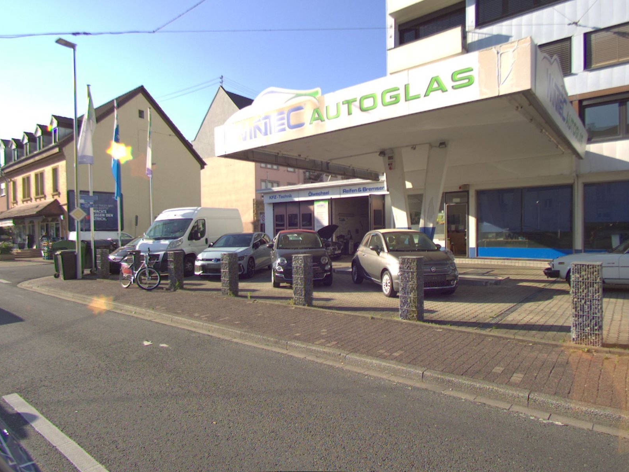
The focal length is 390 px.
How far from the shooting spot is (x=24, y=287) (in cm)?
1317

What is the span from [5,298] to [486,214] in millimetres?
16883

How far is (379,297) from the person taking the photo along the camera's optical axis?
8840 mm

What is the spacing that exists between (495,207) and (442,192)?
5.71 m

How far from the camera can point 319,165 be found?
47.2ft

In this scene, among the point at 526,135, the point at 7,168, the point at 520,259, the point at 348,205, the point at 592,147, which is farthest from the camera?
the point at 7,168

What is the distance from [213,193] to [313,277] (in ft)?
130

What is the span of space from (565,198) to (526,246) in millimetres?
2235

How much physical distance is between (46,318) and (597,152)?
54.1 feet

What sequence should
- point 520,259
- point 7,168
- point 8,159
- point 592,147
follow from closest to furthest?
point 592,147
point 520,259
point 7,168
point 8,159

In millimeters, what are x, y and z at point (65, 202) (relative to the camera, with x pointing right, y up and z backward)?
(-17440, 2246, -27052)

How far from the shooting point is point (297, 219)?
2745 centimetres

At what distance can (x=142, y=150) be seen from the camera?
1238 inches

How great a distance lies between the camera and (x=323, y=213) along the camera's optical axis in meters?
22.3

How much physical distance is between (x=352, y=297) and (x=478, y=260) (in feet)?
30.3

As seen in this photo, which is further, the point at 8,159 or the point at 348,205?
the point at 8,159

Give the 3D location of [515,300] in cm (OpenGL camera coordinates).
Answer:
(408, -127, -805)

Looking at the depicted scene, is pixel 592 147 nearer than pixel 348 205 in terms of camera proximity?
Yes

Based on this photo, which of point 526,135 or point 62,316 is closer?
point 62,316

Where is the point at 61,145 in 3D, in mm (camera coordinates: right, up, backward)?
(-17311, 6006, -26426)

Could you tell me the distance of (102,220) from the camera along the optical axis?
2882 centimetres

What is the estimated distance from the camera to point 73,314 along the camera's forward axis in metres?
8.16

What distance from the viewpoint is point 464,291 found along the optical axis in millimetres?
9470
